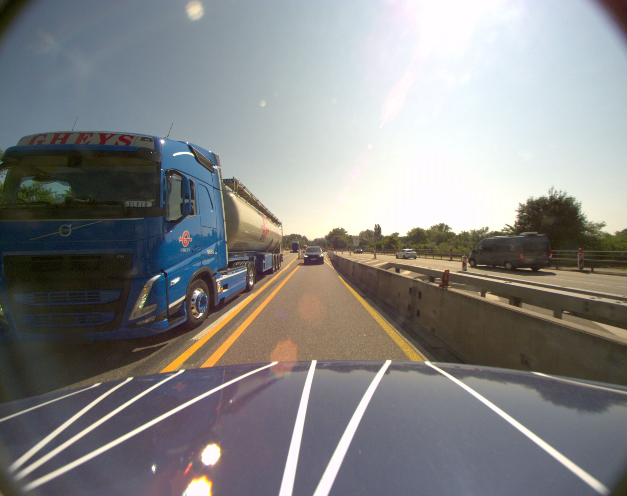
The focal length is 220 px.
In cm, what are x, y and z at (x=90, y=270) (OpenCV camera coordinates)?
(-331, 30, 325)

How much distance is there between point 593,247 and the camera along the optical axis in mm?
18516

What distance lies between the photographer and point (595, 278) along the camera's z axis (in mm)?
12313

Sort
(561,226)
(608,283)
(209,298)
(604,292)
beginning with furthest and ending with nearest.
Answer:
(561,226), (608,283), (604,292), (209,298)

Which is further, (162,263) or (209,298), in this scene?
(209,298)

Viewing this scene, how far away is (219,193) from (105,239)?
2.77 meters

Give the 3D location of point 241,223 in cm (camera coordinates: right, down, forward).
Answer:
(-239, -89, 720)

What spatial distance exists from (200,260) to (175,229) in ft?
3.00

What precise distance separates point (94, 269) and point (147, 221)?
3.44 feet

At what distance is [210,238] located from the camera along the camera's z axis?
16.4 ft

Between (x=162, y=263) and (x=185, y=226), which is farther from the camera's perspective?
(x=185, y=226)

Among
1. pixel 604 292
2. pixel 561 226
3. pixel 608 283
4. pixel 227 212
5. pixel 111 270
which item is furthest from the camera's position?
pixel 561 226

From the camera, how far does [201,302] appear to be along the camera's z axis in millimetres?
4493

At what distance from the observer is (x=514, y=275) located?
45.6 ft

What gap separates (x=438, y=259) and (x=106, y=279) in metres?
33.3

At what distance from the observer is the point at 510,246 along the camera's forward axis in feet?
50.4

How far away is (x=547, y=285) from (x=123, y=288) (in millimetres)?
16032

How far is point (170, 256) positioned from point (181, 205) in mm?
851

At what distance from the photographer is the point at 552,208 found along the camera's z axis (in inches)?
794

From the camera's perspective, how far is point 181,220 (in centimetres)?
351

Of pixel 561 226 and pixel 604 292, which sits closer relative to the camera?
pixel 604 292

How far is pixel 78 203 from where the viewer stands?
4263 mm

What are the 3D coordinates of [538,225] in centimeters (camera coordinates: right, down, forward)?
(2112, -233, 2081)
